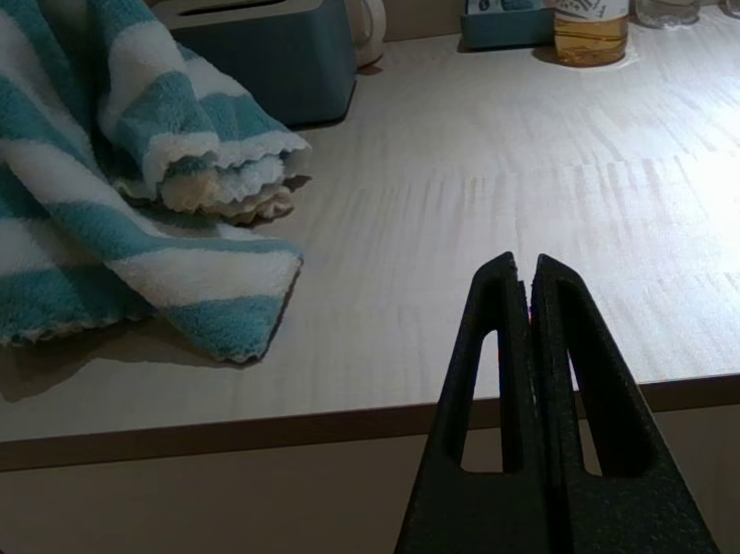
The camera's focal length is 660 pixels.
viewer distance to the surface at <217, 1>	577 millimeters
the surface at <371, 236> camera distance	400 millimeters
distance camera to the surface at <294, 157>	457 millimeters
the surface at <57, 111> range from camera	361 millimeters
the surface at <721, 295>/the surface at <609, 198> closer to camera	The surface at <721, 295>
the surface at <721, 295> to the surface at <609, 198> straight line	107 millimeters
